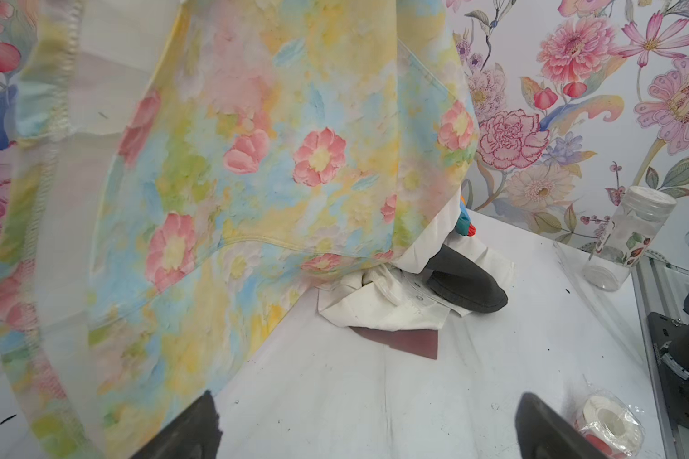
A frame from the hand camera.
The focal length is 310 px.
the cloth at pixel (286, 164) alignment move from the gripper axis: left by 7.5 centimetres, up by 1.6 centimetres
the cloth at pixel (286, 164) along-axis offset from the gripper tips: 23.3 centimetres
